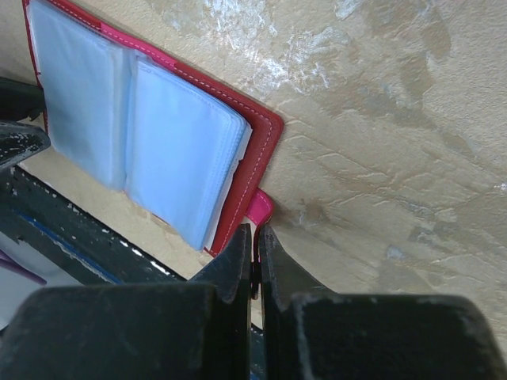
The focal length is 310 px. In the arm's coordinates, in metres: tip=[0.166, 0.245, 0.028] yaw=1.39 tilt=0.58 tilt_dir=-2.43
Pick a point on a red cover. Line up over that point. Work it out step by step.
Red cover: at (266, 124)
Going straight down, the gripper lands at: (270, 216)
Gap right in the image: about -0.003 m
Gap up in the image: about 0.048 m
Image right, in the arm's axes = (cos(yaw), sin(yaw)) = (cos(1.39), sin(1.39)) = (0.180, 0.984)
Image up, in the arm's axes = (-sin(yaw), cos(yaw)) = (-0.984, 0.180)
Move = gap right * image right + gap up * image up = -0.003 * (0.180, 0.984) + 0.048 * (-0.984, 0.180) = (-0.048, 0.006) m
Goal = tip + move = (0.166, 0.245) + (-0.048, 0.006) = (0.118, 0.251) m
Distance to move = sqrt((-0.048)^2 + 0.006^2) = 0.048 m
Lined up already (within 0.02 m)? 0.048 >= 0.02, so no
